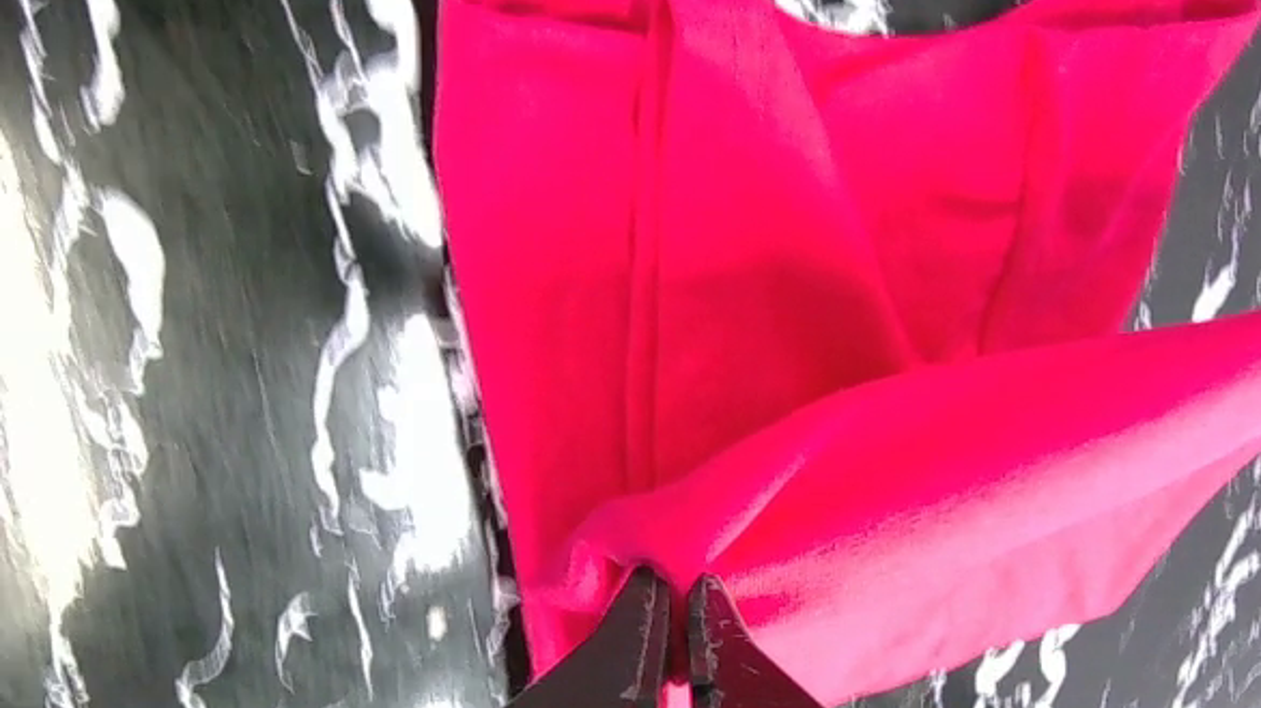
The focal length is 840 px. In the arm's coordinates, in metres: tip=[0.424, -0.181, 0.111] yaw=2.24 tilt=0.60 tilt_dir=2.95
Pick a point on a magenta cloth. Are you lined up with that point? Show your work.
Magenta cloth: pixel (801, 280)
Going straight down, the gripper lands at: (532, 409)
Offset right in the picture ≈ 0.071 m
Offset up in the picture ≈ 0.029 m
Picture right, in the arm's axes = (cos(yaw), sin(yaw)) = (cos(2.24), sin(2.24)) = (-0.620, 0.784)
Picture up, in the arm's axes = (-sin(yaw), cos(yaw)) = (-0.784, -0.620)
Move = offset right × picture right + offset up × picture up = 0.071 × (-0.620, 0.784) + 0.029 × (-0.784, -0.620) = (-0.067, 0.038) m
Target = tip + move = (0.424, -0.181) + (-0.067, 0.038) = (0.357, -0.143) m
Length of the move = √((-0.067)² + 0.038²) = 0.077 m
Lined up (within 0.02 m)? 0.077 ≥ 0.02, so no
